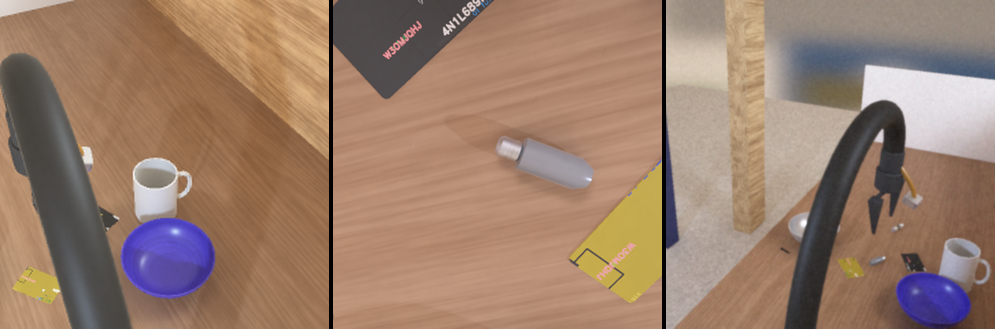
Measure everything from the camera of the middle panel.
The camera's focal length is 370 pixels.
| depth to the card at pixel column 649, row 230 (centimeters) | 23.2 |
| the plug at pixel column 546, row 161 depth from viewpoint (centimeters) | 20.0 |
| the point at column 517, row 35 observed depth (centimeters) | 19.8 |
